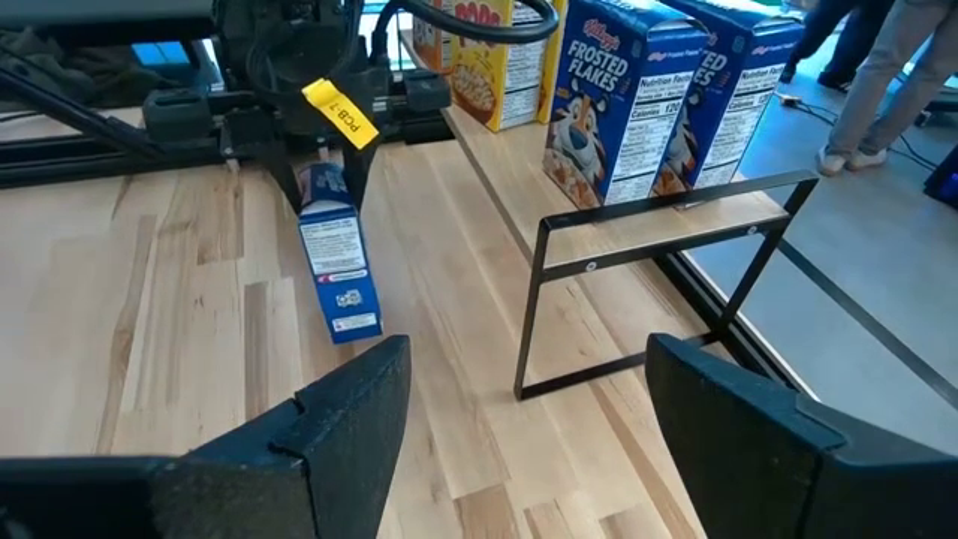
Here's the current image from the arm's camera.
Report the longest visible dimension of the blue cereal box at x=331, y=231. Answer in a sentence.
I make the blue cereal box at x=331, y=231 about 14.2 cm.
Jaw opening for the blue cereal box at x=331, y=231? Answer in a sentence.
It's about 3.8 cm across.
When you look at this photo, can you tell me which of the two, the black frame bar at x=716, y=309 or the blue cereal box at x=331, y=231, is positioned farther away from the camera that took it? Answer in a sentence.
My answer is the black frame bar.
